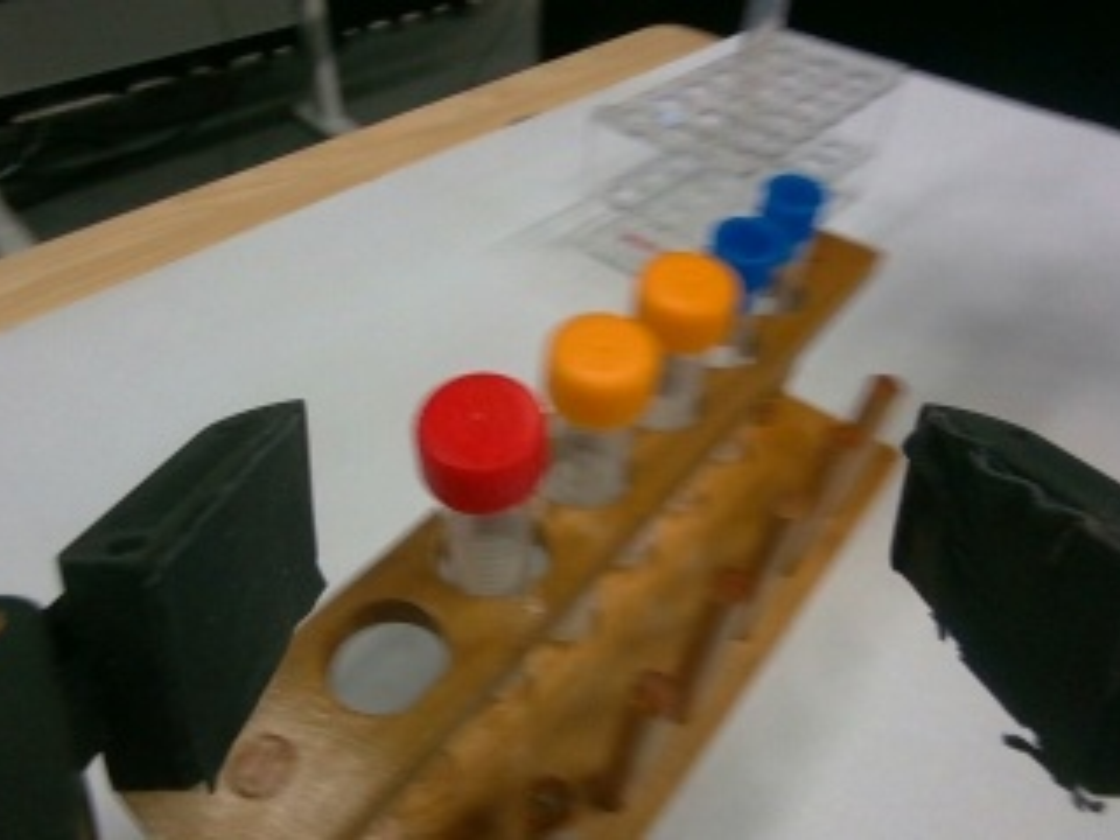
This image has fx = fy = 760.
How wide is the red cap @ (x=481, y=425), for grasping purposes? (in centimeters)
1.8 centimeters
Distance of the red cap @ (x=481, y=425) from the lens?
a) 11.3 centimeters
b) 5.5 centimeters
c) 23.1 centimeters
a)
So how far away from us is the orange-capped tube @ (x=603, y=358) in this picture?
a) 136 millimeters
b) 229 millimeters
a)
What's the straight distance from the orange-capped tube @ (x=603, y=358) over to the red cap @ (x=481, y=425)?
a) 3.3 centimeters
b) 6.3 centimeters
a)
